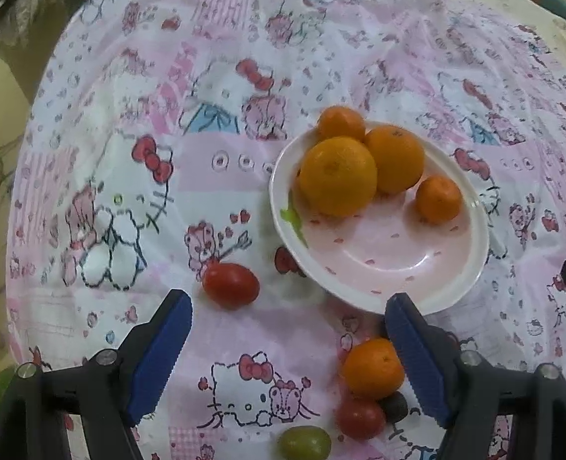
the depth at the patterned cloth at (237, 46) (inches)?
About 13.4in.

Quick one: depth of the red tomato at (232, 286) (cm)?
About 19.6cm.

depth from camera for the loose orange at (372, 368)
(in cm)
About 17.3cm.

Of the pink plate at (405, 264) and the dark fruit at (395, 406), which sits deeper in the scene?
The pink plate.

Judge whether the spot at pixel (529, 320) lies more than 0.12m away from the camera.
Yes.

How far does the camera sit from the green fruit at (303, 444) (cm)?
About 15.2cm.

